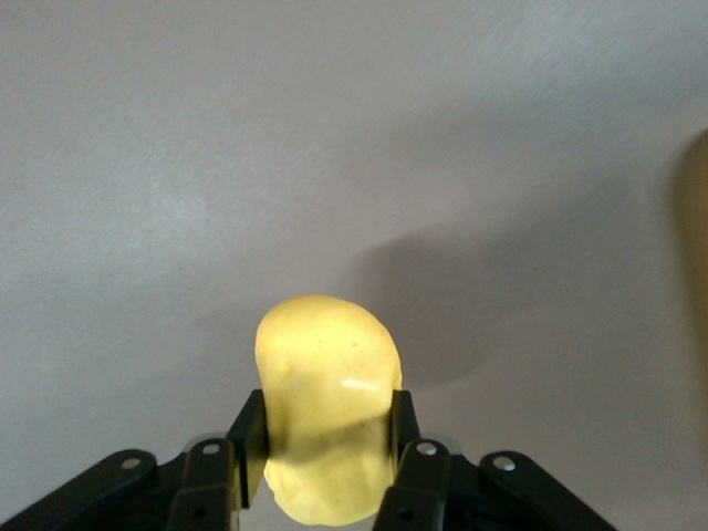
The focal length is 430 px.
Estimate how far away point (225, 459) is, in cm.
11.2
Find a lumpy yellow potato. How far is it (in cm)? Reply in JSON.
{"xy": [328, 362], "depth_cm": 14.2}
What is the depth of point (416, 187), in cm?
23.9
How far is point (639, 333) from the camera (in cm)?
25.6
